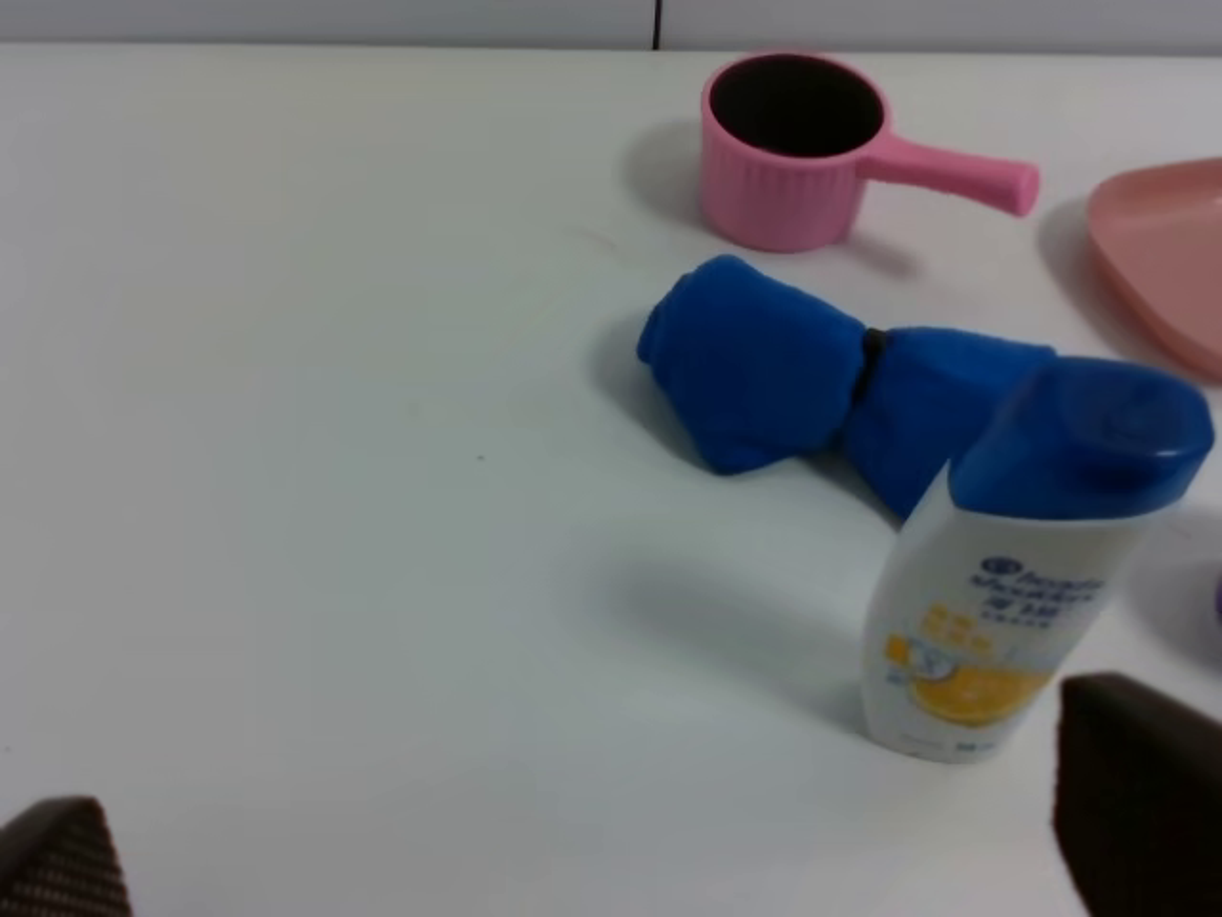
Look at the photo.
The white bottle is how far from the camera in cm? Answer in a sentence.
From the lens, the white bottle is about 31.7 cm away.
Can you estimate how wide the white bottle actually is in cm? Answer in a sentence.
The true width of the white bottle is 5.5 cm.
